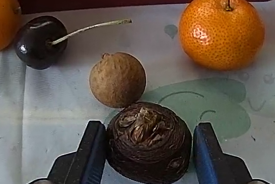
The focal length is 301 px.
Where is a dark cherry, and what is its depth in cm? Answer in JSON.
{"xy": [40, 43], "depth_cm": 13.6}
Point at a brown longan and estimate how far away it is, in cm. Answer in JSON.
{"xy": [118, 79], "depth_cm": 12.3}
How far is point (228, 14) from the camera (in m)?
0.134
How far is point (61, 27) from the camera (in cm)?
14.3
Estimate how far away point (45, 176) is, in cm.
11.5
